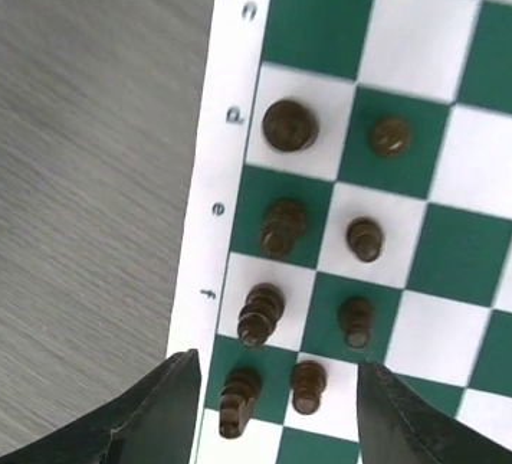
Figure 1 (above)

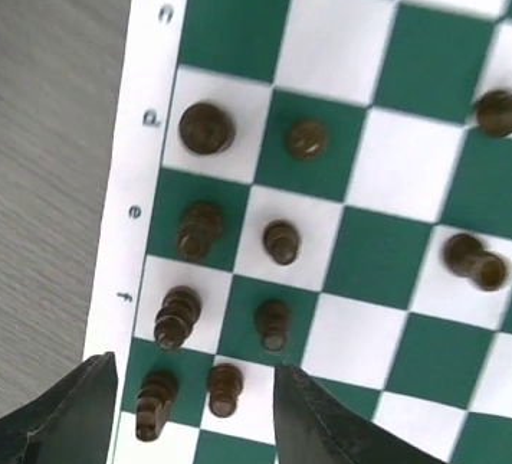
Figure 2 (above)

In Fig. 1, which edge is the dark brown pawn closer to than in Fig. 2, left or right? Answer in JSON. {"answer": "right"}
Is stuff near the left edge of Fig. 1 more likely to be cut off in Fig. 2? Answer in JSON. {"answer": "yes"}
